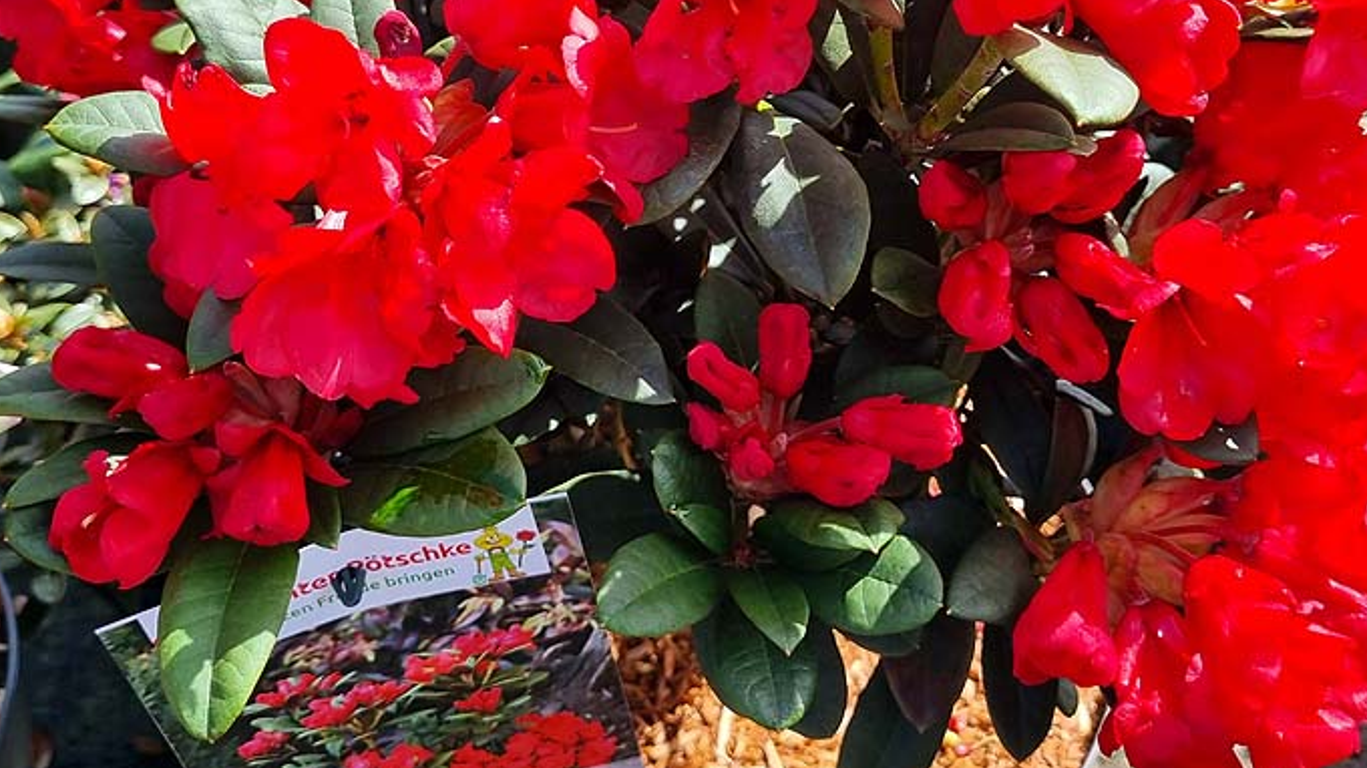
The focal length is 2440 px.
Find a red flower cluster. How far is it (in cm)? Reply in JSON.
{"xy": [189, 453], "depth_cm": 70.5}
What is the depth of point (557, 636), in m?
0.812
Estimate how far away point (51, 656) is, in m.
1.174
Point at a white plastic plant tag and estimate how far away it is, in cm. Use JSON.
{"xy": [417, 720], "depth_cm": 82.4}
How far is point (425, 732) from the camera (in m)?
0.830
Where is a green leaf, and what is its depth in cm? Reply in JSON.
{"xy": [222, 628], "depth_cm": 69.5}
